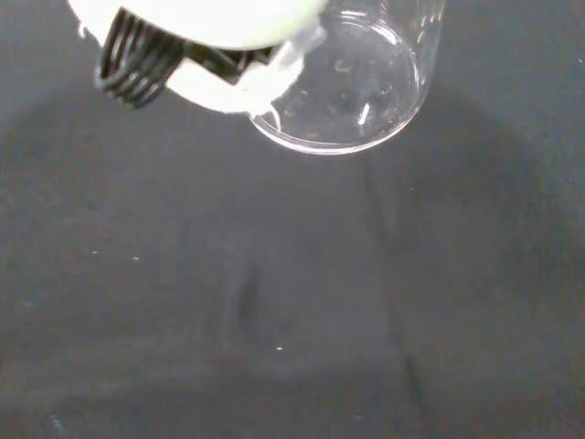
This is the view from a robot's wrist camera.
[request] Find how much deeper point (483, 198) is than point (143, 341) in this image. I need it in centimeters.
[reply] 4.5 cm
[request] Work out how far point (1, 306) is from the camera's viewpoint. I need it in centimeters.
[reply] 29.9 cm
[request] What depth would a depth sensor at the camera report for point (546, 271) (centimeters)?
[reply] 30.8 cm
